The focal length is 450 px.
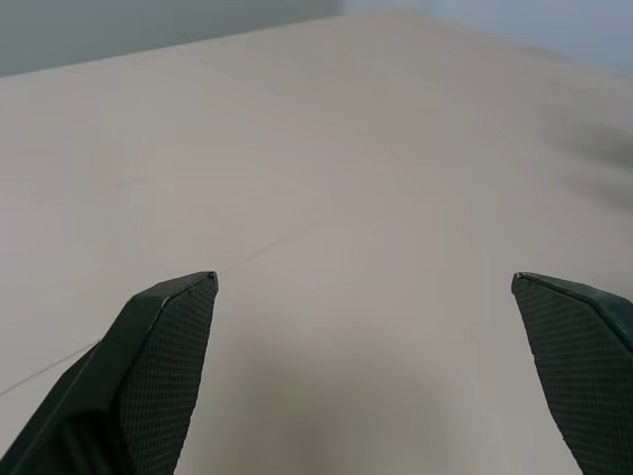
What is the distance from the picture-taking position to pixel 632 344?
0.065 meters

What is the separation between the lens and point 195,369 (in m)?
0.087

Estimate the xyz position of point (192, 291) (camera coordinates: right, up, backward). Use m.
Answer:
(-0.024, -0.011, -0.086)

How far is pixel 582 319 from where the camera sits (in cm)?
7.5

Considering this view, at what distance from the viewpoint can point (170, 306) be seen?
75 mm

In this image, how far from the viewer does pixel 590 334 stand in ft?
0.240

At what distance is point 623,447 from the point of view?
64 millimetres

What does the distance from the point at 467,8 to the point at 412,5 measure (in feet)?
0.380

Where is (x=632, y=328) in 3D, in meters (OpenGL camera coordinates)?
(0.049, -0.014, -0.068)

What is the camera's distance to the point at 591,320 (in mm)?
73

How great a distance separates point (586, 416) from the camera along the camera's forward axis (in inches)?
2.90

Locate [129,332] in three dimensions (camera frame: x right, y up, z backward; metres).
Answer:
(-0.029, -0.015, -0.068)

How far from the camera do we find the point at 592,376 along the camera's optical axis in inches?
2.84

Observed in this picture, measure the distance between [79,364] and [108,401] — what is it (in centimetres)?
1.3

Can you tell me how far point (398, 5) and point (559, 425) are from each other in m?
0.964
